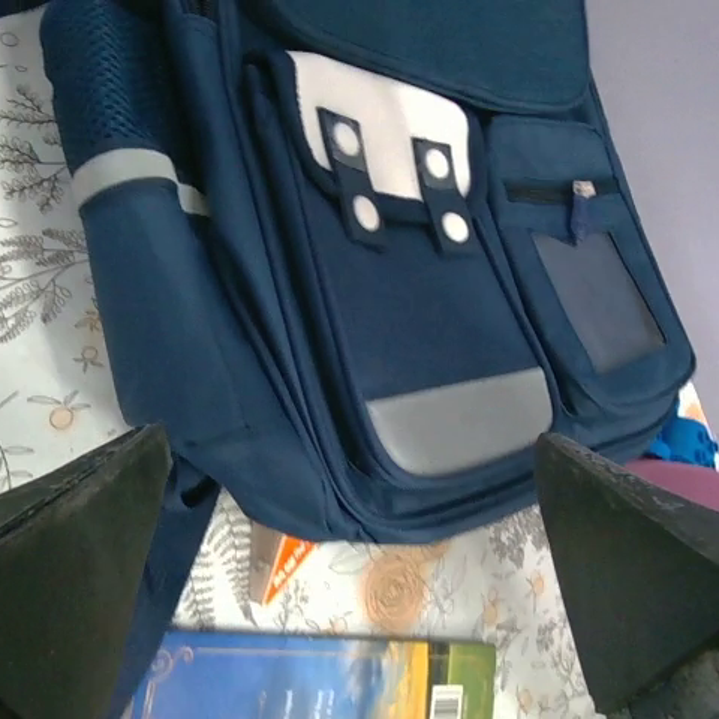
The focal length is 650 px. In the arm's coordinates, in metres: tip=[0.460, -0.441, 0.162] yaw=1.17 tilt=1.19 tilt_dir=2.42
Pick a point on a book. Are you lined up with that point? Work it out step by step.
Book: at (220, 674)
Where the gripper would land if lowered vertically: (200, 461)
Offset right in the picture: about 0.045 m
Offset up in the picture: about -0.084 m
Picture right, in the arm's axes = (cos(yaw), sin(yaw)) = (cos(1.17), sin(1.17)) = (0.390, 0.921)
Picture up, in the arm's axes = (-sin(yaw), cos(yaw)) = (-0.921, 0.390)
Move = offset right * picture right + offset up * picture up = 0.045 * (0.390, 0.921) + (-0.084) * (-0.921, 0.390) = (0.095, 0.009) m
Goal = tip + move = (0.460, -0.441) + (0.095, 0.009) = (0.555, -0.432) m
Distance to move = sqrt(0.095^2 + 0.009^2) = 0.095 m
Lined up (within 0.02 m)? 0.095 >= 0.02, so no
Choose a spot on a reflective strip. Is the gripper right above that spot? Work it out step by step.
Reflective strip: at (132, 164)
Where the gripper would land if lowered vertically: (200, 461)
Offset right in the picture: about -0.030 m
Offset up in the picture: about 0.094 m
Picture right, in the arm's axes = (cos(yaw), sin(yaw)) = (cos(1.17), sin(1.17)) = (0.390, 0.921)
Picture up, in the arm's axes = (-sin(yaw), cos(yaw)) = (-0.921, 0.390)
Move = offset right * picture right + offset up * picture up = -0.030 * (0.390, 0.921) + 0.094 * (-0.921, 0.390) = (-0.098, 0.009) m
Goal = tip + move = (0.460, -0.441) + (-0.098, 0.009) = (0.362, -0.432) m
Distance to move = sqrt((-0.098)^2 + 0.009^2) = 0.098 m
Lined up (within 0.02 m)? 0.098 >= 0.02, so no
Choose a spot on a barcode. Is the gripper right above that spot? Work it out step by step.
Barcode: at (450, 692)
Where the gripper would land if lowered vertically: (200, 461)
Offset right in the picture: about 0.180 m
Offset up in the picture: about -0.113 m
Picture right, in the arm's axes = (cos(yaw), sin(yaw)) = (cos(1.17), sin(1.17)) = (0.390, 0.921)
Picture up, in the arm's axes = (-sin(yaw), cos(yaw)) = (-0.921, 0.390)
Move = offset right * picture right + offset up * picture up = 0.180 * (0.390, 0.921) + (-0.113) * (-0.921, 0.390) = (0.174, 0.122) m
Goal = tip + move = (0.460, -0.441) + (0.174, 0.122) = (0.634, -0.319) m
Distance to move = sqrt(0.174^2 + 0.122^2) = 0.213 m
Lined up (within 0.02 m)? 0.213 >= 0.02, so no
